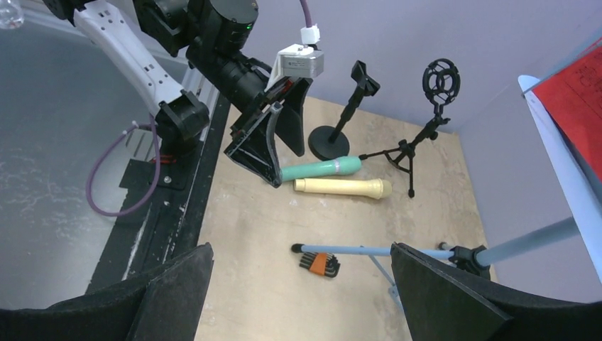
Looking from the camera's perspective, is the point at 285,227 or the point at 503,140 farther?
the point at 503,140

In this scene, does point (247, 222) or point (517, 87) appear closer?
point (247, 222)

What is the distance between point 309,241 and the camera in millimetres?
653

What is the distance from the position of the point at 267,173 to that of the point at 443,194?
601 mm

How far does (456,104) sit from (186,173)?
0.77 metres

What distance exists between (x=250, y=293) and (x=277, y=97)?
367mm

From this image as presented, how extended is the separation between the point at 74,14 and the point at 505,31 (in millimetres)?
872

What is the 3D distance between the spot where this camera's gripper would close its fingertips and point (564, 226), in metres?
0.32

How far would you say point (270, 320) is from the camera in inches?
21.71

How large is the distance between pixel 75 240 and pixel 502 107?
3.405 feet

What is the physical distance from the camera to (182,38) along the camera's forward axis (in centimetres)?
38.8

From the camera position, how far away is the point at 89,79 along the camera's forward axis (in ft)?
2.24

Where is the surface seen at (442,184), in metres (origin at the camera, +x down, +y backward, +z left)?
(0.028, -0.853, -0.378)

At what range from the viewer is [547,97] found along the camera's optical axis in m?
0.34

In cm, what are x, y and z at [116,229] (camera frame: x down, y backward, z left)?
(9.9, -54.6, 33.9)

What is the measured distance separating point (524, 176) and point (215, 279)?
743mm

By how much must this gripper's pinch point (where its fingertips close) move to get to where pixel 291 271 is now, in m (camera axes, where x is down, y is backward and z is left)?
(0.155, -0.463, 0.027)

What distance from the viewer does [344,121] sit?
27.97 inches

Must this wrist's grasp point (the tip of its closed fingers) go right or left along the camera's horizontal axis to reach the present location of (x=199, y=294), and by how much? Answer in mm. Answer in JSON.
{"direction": "left", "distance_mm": 41}

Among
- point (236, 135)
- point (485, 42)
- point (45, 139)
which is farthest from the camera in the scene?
point (485, 42)

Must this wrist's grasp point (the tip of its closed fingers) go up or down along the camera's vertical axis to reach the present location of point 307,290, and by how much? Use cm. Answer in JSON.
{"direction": "down", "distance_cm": 19.1}

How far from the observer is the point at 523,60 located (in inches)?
30.47

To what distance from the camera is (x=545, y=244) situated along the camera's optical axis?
0.34 meters

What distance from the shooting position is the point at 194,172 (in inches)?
25.70

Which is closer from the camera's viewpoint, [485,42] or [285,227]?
[285,227]

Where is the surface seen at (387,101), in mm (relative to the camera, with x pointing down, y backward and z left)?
(-213, -905, -238)

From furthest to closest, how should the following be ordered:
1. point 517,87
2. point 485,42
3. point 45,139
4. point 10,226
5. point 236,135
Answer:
point 517,87 > point 485,42 > point 45,139 > point 10,226 > point 236,135
